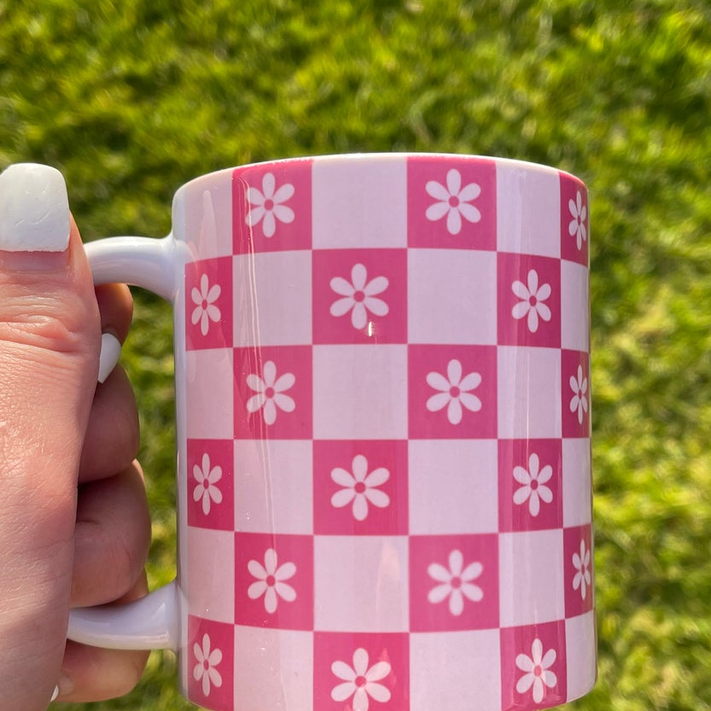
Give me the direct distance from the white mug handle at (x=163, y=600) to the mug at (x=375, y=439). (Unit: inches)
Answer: My estimate is 2.4 inches.
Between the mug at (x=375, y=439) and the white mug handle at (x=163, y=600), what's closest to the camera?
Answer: Should be the mug.
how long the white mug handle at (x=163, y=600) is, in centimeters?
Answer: 7.6 centimeters end to end.
